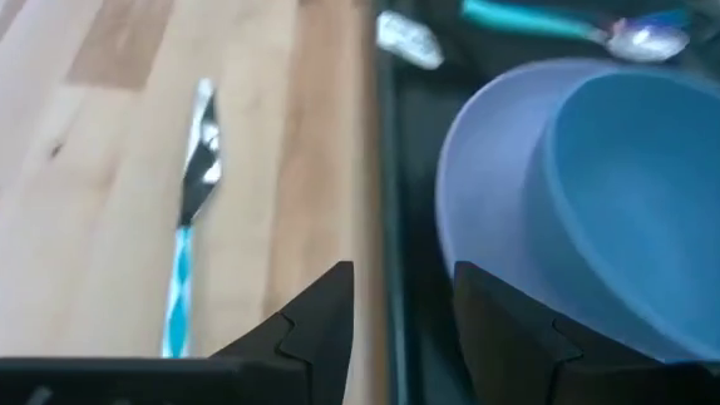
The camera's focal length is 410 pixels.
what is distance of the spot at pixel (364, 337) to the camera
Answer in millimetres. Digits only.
202
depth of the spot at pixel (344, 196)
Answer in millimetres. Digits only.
240
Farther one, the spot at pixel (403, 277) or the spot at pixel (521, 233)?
spot at pixel (521, 233)
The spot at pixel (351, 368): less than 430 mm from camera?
Yes.
